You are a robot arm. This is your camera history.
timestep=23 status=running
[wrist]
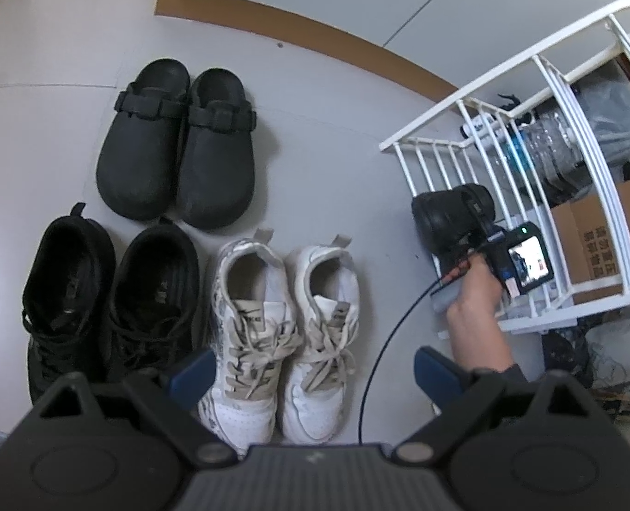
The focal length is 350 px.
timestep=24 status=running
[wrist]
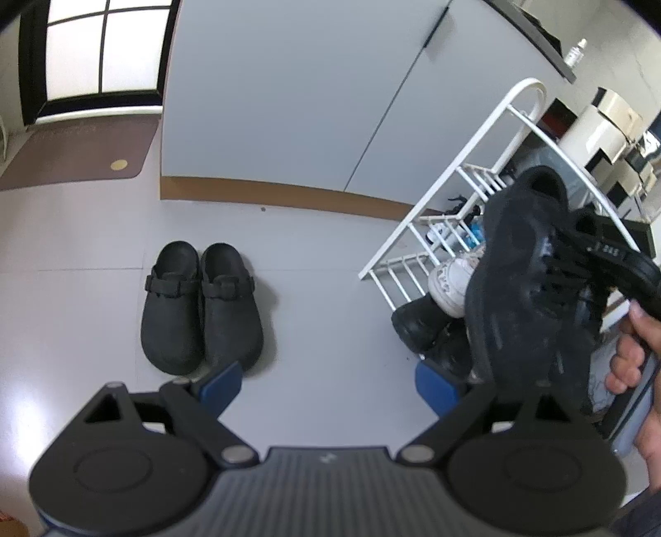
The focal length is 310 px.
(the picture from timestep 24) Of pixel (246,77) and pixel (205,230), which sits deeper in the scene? pixel (205,230)
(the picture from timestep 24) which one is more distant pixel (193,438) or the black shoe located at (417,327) black shoe located at (417,327)
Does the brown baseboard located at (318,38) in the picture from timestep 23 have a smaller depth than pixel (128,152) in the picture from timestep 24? yep
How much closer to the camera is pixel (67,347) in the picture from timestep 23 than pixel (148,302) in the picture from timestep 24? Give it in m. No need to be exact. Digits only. 0.24
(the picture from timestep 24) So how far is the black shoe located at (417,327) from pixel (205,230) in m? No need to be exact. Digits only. 0.55
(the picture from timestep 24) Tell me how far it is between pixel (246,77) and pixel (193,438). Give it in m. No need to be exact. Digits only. 0.64
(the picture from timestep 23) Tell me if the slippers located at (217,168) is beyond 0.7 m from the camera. nope
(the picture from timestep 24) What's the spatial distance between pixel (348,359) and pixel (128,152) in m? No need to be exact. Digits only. 0.92
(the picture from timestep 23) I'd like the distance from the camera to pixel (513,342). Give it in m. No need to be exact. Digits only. 0.74
